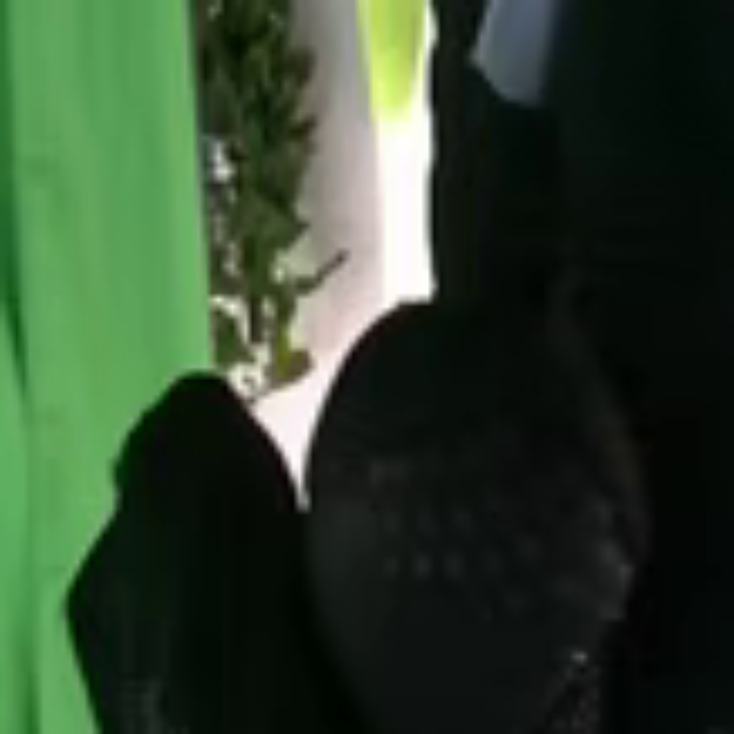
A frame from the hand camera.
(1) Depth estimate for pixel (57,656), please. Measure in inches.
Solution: That's 48.3 inches.
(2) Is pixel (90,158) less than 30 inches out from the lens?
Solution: no
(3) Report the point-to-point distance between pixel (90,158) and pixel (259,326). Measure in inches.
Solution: approx 68.4 inches
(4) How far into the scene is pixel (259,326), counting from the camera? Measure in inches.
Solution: Its depth is about 116.3 inches.
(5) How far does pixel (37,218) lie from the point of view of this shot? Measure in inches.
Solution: Looks like 45.5 inches.
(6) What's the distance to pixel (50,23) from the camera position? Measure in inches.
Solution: Around 45.9 inches.
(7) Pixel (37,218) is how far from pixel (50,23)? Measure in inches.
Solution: Looks like 6.4 inches.
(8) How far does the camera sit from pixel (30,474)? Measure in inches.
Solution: Roughly 46.1 inches from the viewpoint.
